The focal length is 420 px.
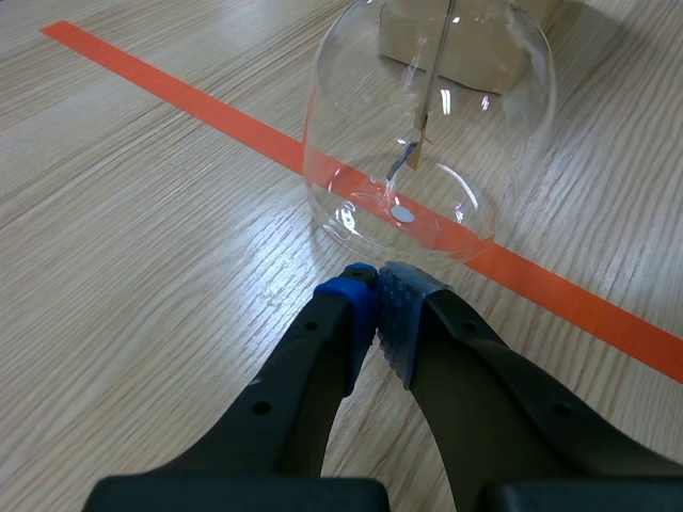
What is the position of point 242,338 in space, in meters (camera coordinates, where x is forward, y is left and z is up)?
(0.165, 0.040, -0.029)

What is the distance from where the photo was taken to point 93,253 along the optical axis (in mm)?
186

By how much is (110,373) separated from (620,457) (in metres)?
0.159

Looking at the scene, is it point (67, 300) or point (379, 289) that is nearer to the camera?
point (379, 289)

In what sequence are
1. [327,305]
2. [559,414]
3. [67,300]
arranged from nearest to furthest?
1. [559,414]
2. [327,305]
3. [67,300]

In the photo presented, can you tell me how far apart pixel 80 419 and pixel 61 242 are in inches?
3.35

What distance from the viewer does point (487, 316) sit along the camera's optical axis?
174 millimetres

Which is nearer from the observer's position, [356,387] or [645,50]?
[356,387]

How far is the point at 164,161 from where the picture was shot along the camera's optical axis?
0.722ft

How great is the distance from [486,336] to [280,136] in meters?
0.173

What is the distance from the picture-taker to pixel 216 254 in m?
0.187

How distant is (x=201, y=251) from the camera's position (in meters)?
0.188

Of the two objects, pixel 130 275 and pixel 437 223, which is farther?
pixel 437 223

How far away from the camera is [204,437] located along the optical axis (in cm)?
7.4

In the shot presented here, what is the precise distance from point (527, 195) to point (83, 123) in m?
0.248

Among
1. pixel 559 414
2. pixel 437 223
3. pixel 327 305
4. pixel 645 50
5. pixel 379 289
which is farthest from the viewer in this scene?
pixel 645 50

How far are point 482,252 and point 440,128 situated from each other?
91 millimetres

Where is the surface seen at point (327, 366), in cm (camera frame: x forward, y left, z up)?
(10.2, 0.4, -2.5)

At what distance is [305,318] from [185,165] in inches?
5.68

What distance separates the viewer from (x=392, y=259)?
18.8cm

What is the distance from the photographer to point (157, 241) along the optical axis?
0.624 ft

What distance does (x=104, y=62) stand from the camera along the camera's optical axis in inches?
10.69

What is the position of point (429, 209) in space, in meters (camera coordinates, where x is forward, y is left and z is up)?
(0.206, -0.041, 0.027)
